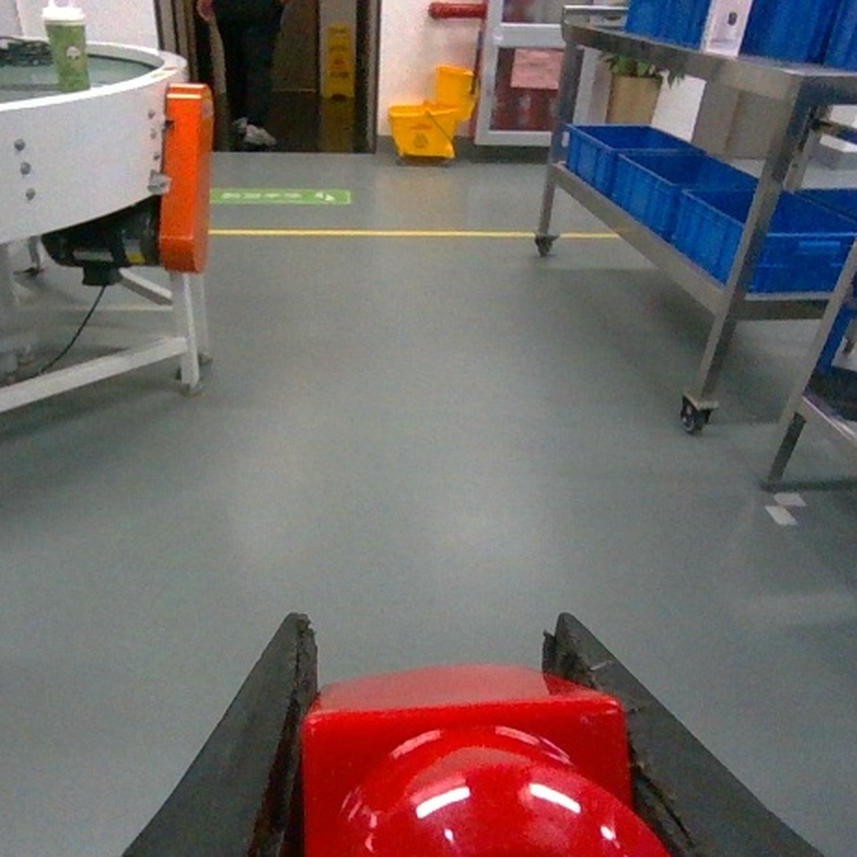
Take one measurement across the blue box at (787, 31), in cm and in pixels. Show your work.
Real size ~ 22.8 cm
Edges: (746, 31), (830, 31)
Size in pixels = 830 - 746 = 84 px
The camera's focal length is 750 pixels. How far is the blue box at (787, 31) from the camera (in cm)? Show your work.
Depth = focal length * real size / size in pixels = 750 * 22.8 / 84 = 203.6 cm
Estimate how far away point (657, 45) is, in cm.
220.9
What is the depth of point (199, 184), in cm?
177.0
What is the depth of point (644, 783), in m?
0.072
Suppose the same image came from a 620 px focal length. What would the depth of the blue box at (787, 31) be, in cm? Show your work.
Depth = focal length * real size / size in pixels = 620 * 22.8 / 84 = 168.3 cm
